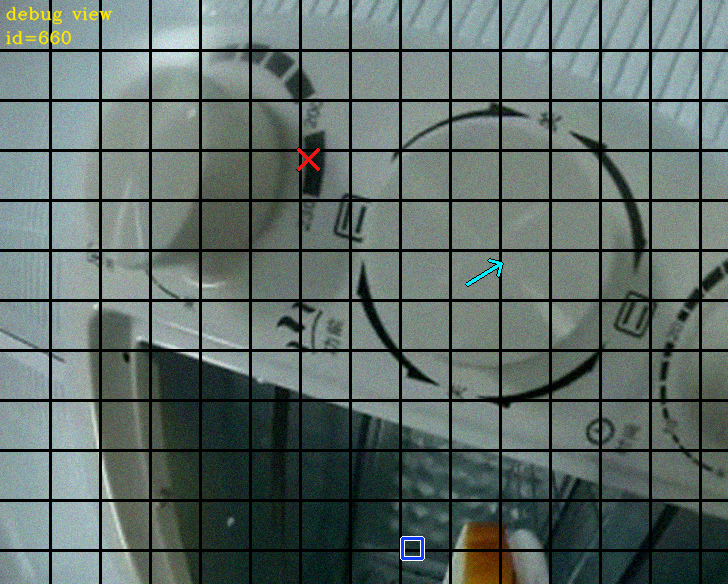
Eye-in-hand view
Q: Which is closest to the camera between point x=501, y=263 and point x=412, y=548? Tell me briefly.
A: Going with point x=501, y=263.
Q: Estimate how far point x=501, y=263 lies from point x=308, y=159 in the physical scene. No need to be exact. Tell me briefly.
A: It's about 42mm.
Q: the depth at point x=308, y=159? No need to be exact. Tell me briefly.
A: Roughly 79mm.
